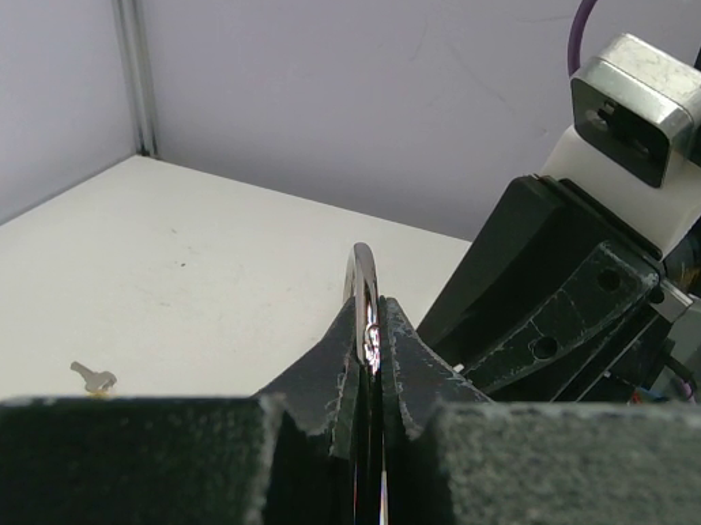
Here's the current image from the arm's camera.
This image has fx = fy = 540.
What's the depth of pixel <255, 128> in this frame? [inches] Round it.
Its depth is about 34 inches.
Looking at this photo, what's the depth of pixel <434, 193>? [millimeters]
The depth is 794 millimeters.
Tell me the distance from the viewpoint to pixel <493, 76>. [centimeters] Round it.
I'd say 67 centimeters.
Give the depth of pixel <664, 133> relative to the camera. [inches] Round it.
I'd say 6 inches.
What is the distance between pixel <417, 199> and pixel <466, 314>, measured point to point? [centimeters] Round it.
Estimated: 62 centimeters.
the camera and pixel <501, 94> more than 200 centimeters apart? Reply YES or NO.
NO
